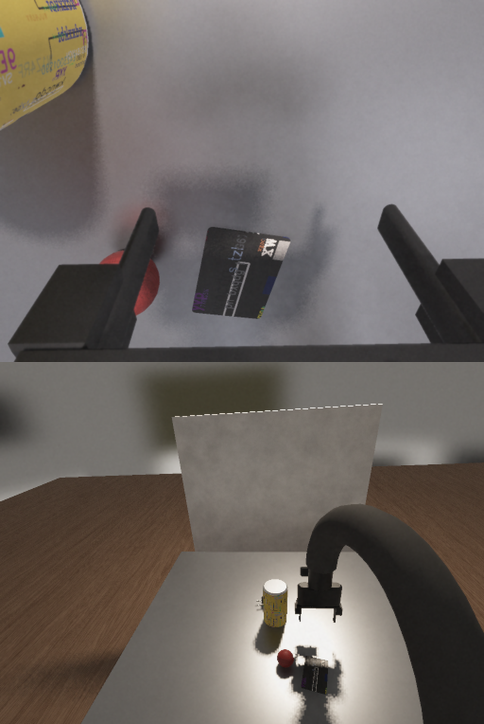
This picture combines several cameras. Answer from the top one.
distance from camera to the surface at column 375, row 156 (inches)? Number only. 6.6
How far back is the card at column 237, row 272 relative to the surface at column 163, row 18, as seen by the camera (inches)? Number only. 3.2
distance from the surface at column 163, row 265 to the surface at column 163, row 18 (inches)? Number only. 5.9
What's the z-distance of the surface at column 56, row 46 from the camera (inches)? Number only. 4.1
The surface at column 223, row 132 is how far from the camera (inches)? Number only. 6.2
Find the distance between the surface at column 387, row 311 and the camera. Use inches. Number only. 9.5
